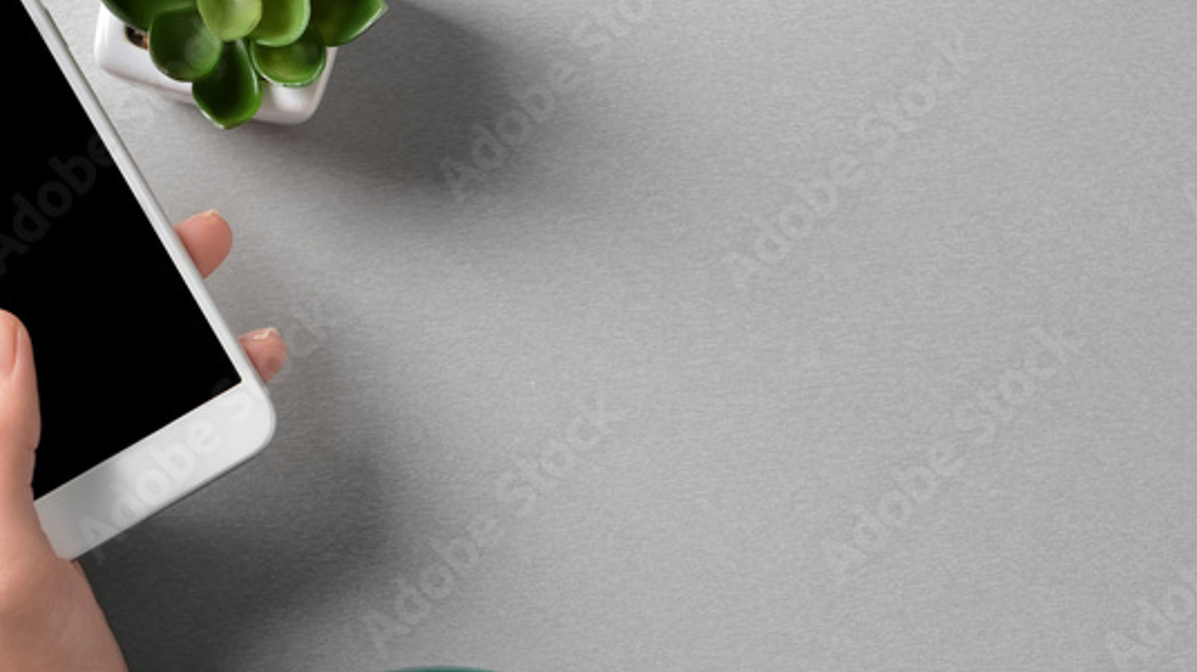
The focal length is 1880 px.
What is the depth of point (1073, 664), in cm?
51.0
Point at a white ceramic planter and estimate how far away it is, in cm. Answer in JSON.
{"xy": [150, 77], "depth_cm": 46.2}
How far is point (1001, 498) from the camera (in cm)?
51.1
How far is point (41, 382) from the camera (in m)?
0.452
